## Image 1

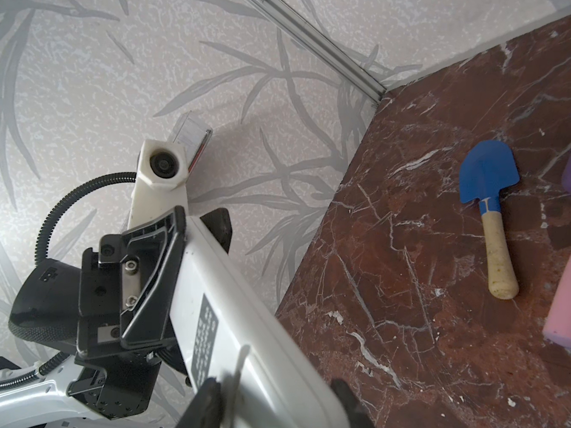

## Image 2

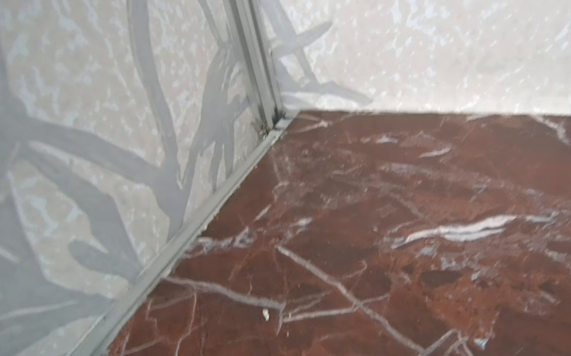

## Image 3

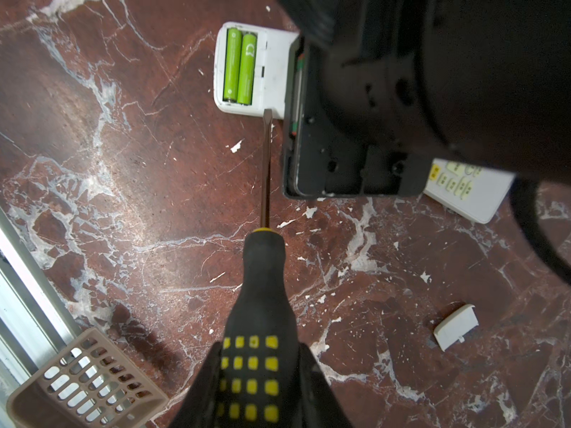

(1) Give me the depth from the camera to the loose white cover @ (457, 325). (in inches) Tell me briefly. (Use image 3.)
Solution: Its depth is about 11.1 inches.
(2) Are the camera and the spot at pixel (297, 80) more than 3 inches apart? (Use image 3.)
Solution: yes
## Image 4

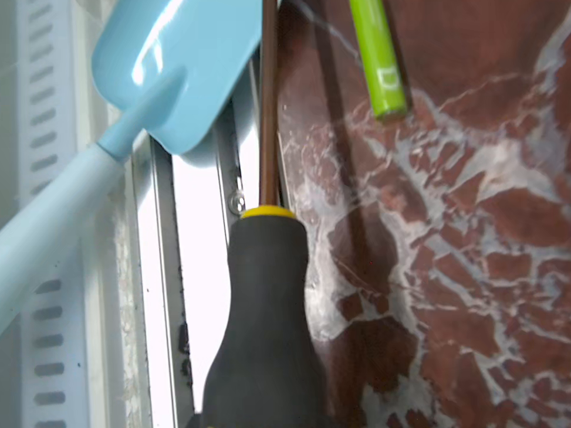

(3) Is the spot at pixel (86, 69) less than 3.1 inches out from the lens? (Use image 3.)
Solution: no
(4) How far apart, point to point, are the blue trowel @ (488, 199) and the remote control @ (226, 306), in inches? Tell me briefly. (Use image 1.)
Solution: Somewhere around 13.8 inches.
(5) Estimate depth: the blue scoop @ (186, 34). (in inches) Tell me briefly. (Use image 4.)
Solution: About 6.1 inches.
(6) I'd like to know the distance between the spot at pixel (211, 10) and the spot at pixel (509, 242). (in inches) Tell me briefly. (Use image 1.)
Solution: Straight line: 27.6 inches.
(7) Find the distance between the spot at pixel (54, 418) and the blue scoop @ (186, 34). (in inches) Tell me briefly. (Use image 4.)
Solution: Close to 6.2 inches.
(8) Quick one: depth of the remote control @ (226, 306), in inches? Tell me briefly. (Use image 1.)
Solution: Roughly 3.6 inches.
